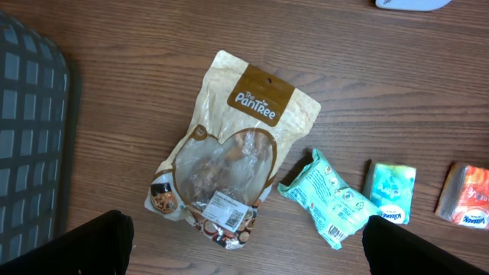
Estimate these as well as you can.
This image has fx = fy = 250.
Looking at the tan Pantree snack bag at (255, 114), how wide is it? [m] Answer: 0.129 metres
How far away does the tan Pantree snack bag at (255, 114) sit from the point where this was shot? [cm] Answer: 30.5 centimetres
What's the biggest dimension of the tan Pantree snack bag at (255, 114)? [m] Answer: 0.217 metres
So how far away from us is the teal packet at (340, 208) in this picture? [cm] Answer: 31.0 centimetres
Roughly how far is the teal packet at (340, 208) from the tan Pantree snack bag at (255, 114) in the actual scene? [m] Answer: 0.159 metres
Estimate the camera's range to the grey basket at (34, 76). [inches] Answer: 9.8 inches
